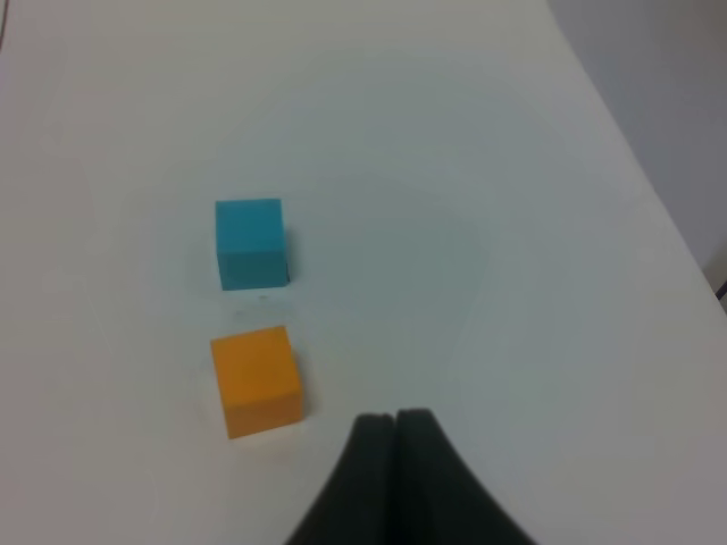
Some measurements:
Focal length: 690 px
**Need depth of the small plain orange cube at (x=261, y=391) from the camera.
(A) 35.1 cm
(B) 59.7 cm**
(A) 35.1 cm

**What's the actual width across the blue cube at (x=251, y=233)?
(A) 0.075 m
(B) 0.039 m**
(B) 0.039 m

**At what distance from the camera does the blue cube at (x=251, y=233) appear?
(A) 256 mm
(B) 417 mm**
(B) 417 mm

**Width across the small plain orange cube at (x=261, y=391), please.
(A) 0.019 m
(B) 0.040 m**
(B) 0.040 m

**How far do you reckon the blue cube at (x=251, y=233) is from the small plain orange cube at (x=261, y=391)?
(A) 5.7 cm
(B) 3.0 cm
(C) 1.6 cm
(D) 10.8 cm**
(D) 10.8 cm

